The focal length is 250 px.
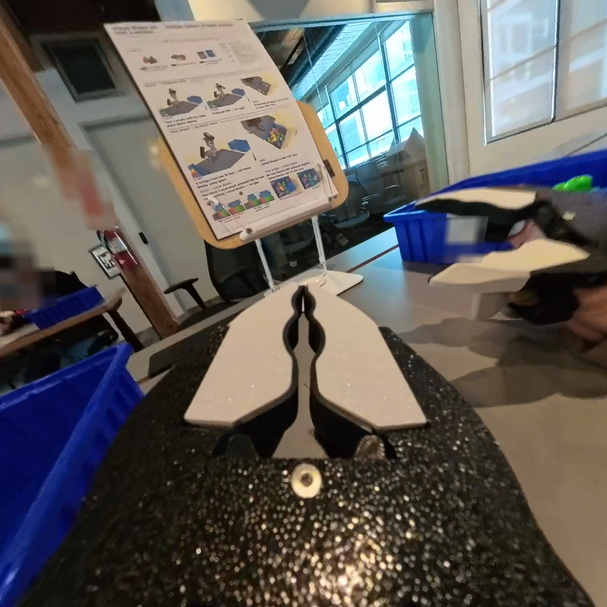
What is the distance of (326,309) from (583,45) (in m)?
4.57

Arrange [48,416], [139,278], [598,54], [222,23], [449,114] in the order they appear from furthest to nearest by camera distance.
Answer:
[449,114]
[598,54]
[139,278]
[222,23]
[48,416]

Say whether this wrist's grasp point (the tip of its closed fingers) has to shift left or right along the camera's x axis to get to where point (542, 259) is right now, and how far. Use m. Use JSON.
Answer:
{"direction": "right", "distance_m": 0.156}

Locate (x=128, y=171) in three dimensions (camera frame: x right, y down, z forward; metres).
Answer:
(-2.132, -1.601, 3.096)

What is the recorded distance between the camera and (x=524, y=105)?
309.2 cm

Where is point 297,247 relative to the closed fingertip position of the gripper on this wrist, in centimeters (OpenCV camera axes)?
(-7.4, -69.8, 304.5)

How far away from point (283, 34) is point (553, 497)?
5.60 m

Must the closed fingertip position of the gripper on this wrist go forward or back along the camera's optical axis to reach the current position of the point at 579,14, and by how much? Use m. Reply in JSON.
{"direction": "forward", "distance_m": 2.374}

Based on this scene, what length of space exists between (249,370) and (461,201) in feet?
0.82

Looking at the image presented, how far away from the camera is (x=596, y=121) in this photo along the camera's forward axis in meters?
2.65

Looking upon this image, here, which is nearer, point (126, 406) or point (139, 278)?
point (126, 406)

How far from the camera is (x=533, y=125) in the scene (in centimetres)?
304.8

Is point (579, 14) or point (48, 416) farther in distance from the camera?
point (579, 14)

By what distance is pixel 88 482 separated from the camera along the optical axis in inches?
6.73

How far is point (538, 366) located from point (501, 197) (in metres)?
0.15

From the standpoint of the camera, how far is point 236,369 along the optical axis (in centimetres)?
7.8

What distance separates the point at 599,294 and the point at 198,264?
154.48 inches

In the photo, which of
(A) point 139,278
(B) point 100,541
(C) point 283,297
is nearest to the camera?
(B) point 100,541

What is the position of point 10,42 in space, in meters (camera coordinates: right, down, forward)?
(-1.907, -1.695, 1.656)

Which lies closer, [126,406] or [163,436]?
[163,436]

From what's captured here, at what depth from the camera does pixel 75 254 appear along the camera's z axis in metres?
3.01

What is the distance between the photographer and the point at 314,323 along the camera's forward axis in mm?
99

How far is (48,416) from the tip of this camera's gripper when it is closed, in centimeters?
36.4

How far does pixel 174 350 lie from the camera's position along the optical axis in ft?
1.69

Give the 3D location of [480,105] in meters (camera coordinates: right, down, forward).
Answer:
(2.349, -2.639, 3.387)

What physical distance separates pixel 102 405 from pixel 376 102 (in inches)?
233.32

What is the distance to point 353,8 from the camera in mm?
2674
